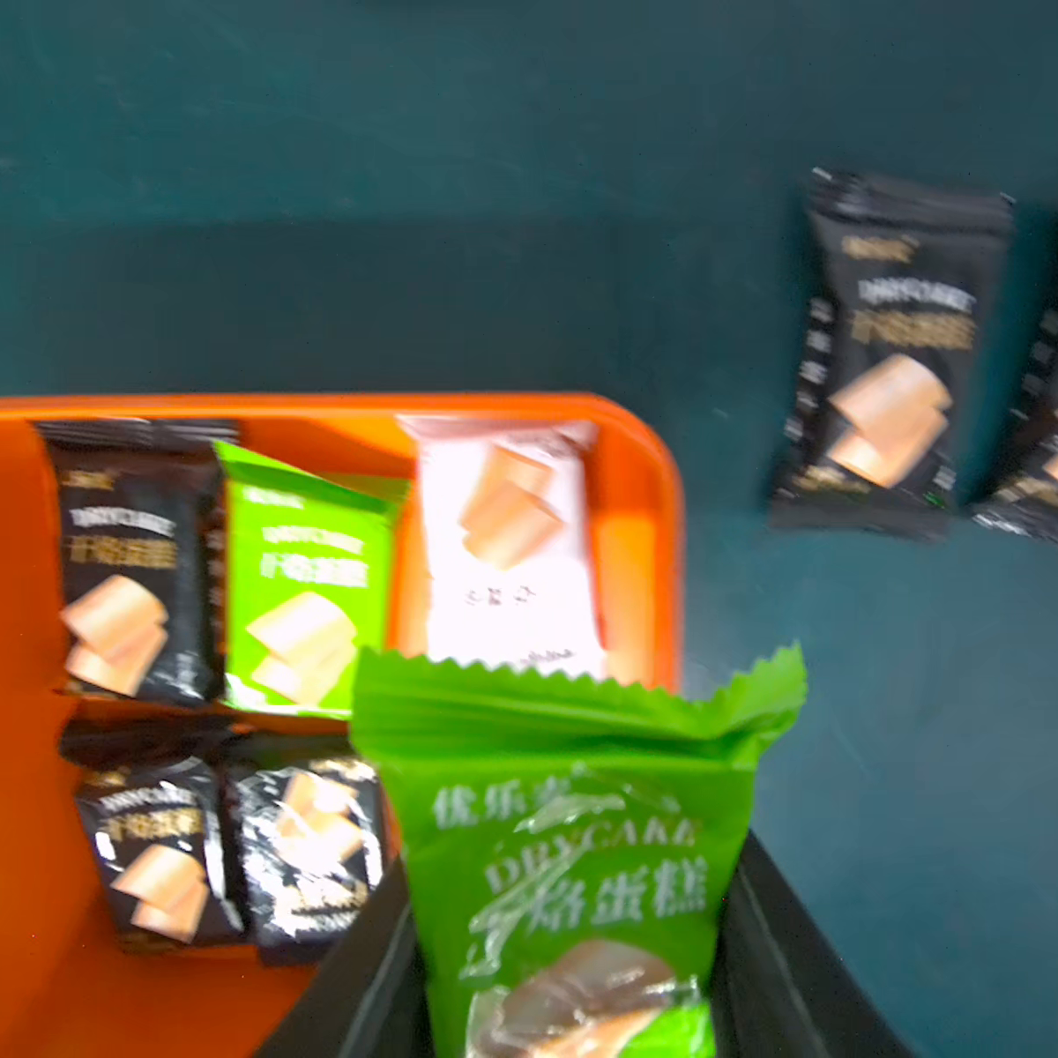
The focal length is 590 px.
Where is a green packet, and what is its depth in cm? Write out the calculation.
Pixel: (310, 556)
Opposite edges: (273, 713), (310, 473)
Size in pixels = √((310 - 273)² + (713 - 473)²) = 243 px
Real size ≈ 6.9 cm
Distance from the camera = focal length × real size / size in pixels = 590 × 6.9 / 243 = 16.8 cm
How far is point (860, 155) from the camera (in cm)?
16.5
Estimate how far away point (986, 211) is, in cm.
16.0
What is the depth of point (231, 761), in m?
0.18
